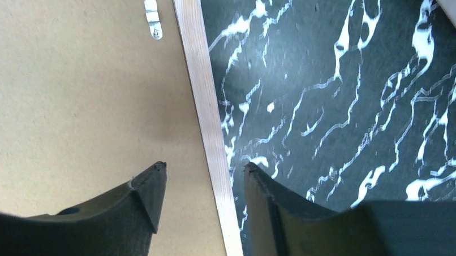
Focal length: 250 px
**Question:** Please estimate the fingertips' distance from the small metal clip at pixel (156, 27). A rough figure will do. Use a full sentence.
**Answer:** The gap between the jaw tips and the small metal clip at pixel (156, 27) is about 4 in.

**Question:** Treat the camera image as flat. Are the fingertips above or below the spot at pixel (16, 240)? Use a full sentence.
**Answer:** The fingertips appear above the spot at pixel (16, 240) in the camera image.

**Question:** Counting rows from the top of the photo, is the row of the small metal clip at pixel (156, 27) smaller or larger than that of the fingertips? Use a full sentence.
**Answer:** The row number is smaller for the small metal clip at pixel (156, 27).

